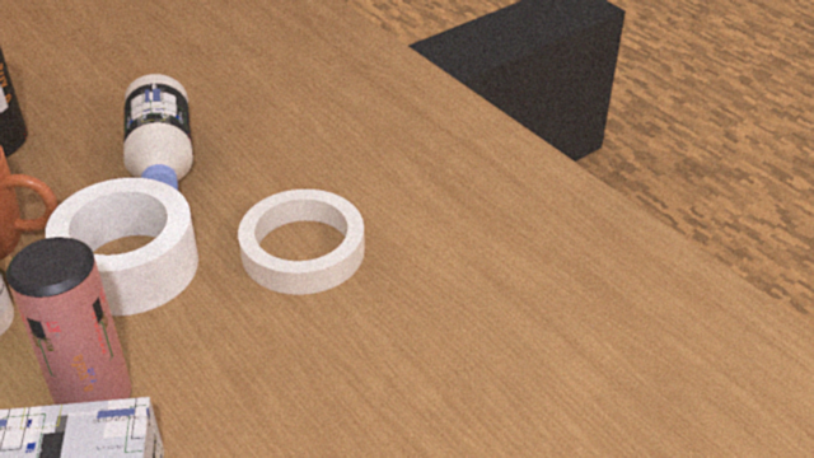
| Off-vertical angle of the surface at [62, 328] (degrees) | 0 deg |
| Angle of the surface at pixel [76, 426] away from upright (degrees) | 90 deg |
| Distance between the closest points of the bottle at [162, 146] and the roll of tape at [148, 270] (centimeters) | 0.7 centimetres |
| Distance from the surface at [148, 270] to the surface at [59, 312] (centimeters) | 13.7 centimetres |
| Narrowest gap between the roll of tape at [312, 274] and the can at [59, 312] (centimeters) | 12.8 centimetres |
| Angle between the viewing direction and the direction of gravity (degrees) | 48 deg |
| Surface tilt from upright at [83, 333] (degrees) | 0 deg |
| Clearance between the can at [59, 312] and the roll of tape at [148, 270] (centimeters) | 5.2 centimetres |
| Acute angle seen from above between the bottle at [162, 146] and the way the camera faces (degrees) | 12 deg |
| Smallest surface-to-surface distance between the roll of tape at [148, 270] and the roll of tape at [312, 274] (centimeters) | 3.5 centimetres |
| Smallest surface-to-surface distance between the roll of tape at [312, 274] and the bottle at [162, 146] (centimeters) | 6.9 centimetres |
